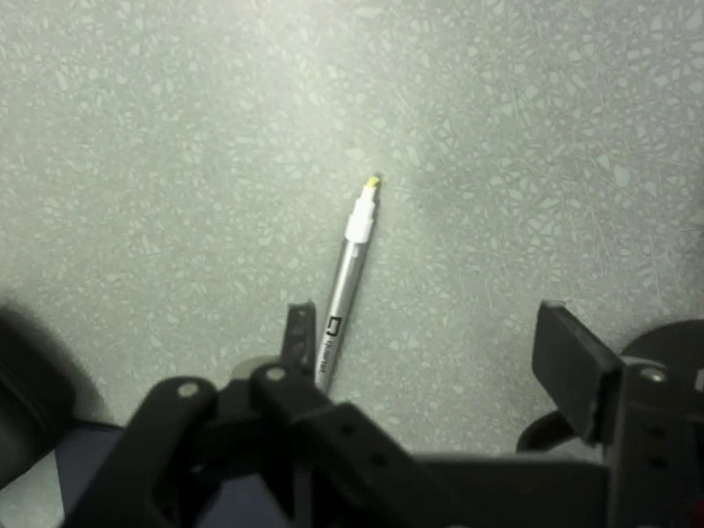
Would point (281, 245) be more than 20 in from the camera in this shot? no
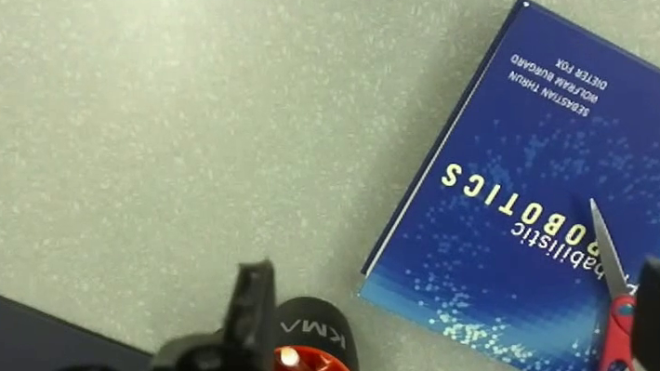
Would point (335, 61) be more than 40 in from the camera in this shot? no
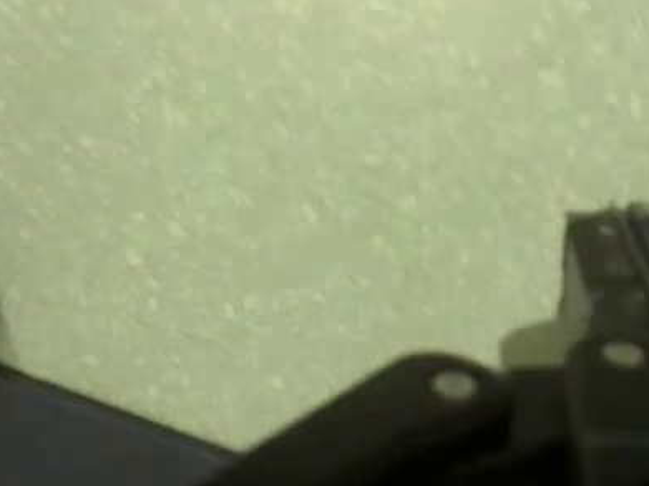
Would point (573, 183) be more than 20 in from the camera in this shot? no
